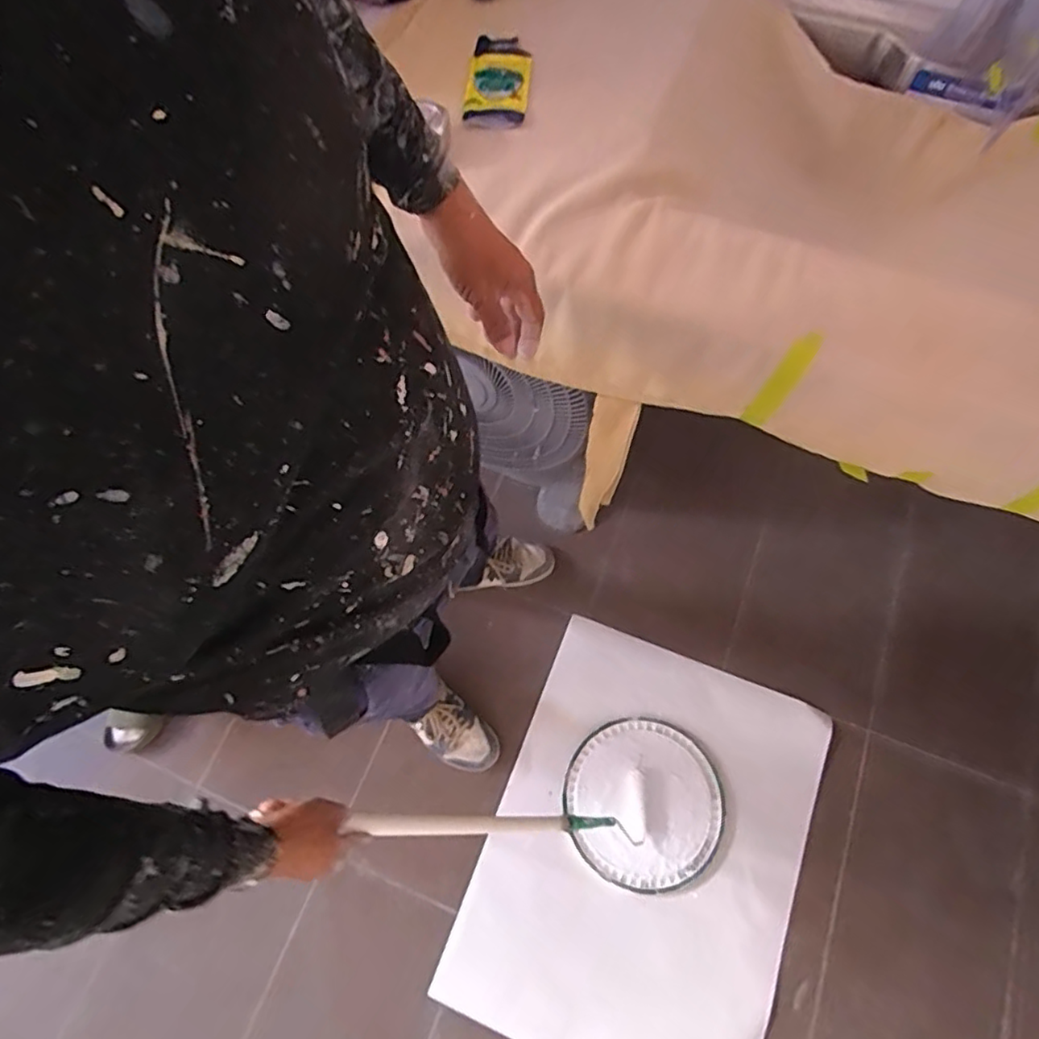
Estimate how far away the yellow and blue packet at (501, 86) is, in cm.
69.7
